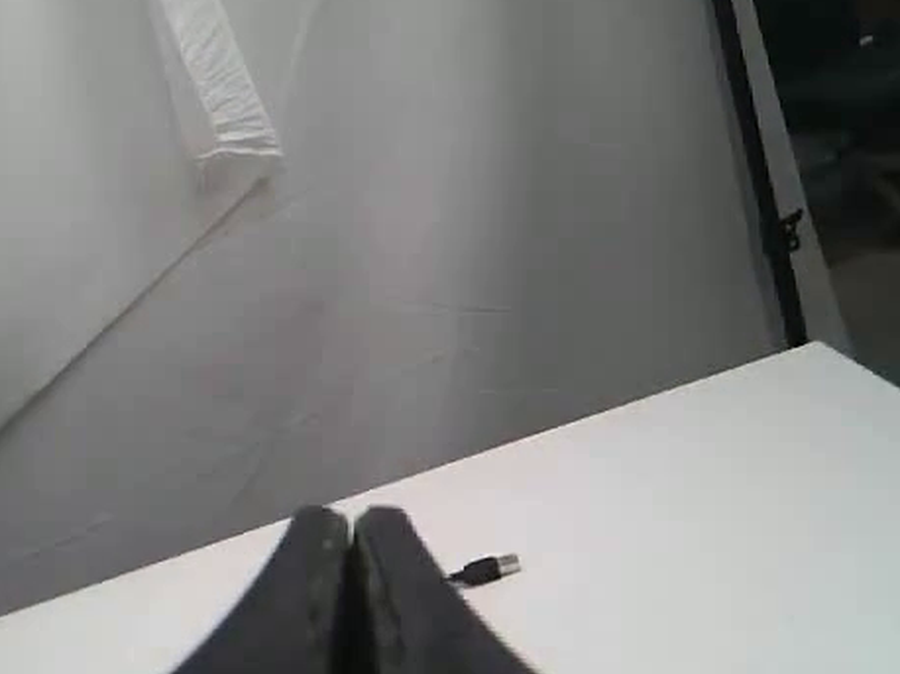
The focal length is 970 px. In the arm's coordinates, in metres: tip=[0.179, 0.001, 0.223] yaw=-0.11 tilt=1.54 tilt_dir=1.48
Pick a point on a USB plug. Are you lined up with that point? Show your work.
USB plug: pixel (490, 568)
Where the gripper would land, going straight down: below the image
Offset right in the image ≈ 0.001 m
Offset up in the image ≈ 0.346 m
Image right, in the arm's axes = (cos(yaw), sin(yaw)) = (cos(-0.11), sin(-0.11)) = (0.994, -0.110)
Image up, in the arm's axes = (-sin(yaw), cos(yaw)) = (0.110, 0.994)
Move = offset right × image right + offset up × image up = 0.001 × (0.994, -0.110) + 0.346 × (0.110, 0.994) = (0.039, 0.344) m
Target = tip + move = (0.179, 0.001) + (0.039, 0.344) = (0.218, 0.345) m
Length of the move = √(0.039² + 0.344²) = 0.346 m
Lined up (within 0.02 m)? 0.346 ≥ 0.02, so no
